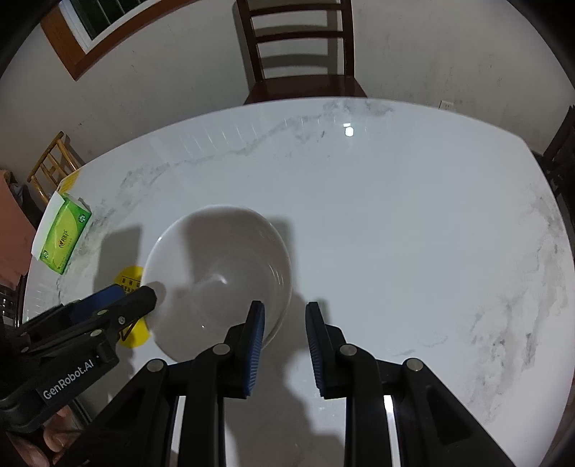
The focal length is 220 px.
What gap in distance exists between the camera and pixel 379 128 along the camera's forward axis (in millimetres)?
245

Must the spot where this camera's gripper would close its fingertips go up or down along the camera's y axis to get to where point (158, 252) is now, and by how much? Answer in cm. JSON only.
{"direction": "up", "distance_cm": 3.3}

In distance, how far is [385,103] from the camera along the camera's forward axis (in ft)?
0.87

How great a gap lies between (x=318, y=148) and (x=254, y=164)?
7.9 cm

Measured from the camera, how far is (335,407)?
142mm

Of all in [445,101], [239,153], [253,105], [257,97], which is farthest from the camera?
[445,101]

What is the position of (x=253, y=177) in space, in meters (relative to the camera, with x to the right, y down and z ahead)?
(-0.034, -0.080, 0.240)

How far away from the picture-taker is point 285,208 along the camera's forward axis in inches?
8.59

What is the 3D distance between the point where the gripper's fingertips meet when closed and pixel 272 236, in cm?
4.8

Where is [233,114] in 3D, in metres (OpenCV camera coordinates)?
(-0.081, -0.218, 0.303)

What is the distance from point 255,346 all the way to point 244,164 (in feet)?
0.73

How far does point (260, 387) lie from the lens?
0.520 ft

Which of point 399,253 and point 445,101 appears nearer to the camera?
point 399,253

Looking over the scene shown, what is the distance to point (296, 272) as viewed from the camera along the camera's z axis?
0.630 feet

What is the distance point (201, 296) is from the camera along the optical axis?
0.586ft

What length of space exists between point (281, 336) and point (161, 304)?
0.10m

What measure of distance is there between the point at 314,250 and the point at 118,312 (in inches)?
6.43

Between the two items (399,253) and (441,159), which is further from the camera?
(441,159)

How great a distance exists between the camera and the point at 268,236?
149 millimetres

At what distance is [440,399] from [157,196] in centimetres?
33.3

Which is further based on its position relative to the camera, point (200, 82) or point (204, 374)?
point (200, 82)

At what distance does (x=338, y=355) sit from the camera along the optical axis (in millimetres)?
74

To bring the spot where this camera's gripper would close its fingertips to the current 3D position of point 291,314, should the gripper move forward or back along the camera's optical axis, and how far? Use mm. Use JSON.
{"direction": "forward", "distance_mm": 49}

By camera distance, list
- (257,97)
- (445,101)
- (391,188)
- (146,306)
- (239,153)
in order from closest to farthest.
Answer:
(146,306) → (391,188) → (239,153) → (257,97) → (445,101)

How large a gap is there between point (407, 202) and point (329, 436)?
9.21 inches

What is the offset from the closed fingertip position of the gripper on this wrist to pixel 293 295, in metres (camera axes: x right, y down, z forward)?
(0.007, 0.003, 0.055)

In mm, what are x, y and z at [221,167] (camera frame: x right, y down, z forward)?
(-77, -101, 256)
